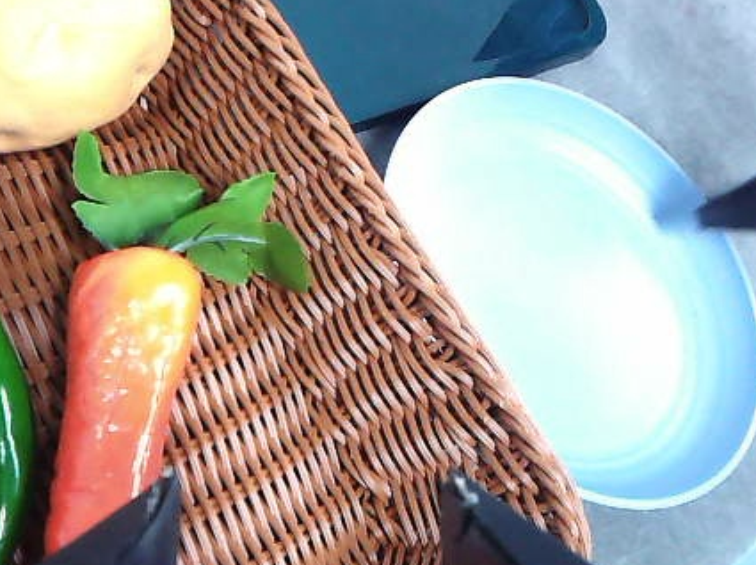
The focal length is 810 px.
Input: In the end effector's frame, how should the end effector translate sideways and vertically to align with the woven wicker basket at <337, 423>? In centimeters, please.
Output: 0.9 right, 5.6 down
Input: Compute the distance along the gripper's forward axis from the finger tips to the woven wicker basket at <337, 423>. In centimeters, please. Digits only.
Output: 14.0
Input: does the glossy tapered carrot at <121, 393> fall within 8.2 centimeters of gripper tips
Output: No.
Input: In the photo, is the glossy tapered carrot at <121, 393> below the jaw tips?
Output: No.
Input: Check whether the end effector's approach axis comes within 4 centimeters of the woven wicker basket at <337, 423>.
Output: No.
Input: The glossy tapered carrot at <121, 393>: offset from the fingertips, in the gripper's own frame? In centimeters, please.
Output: 5.4 left, 2.5 down, 9.6 forward
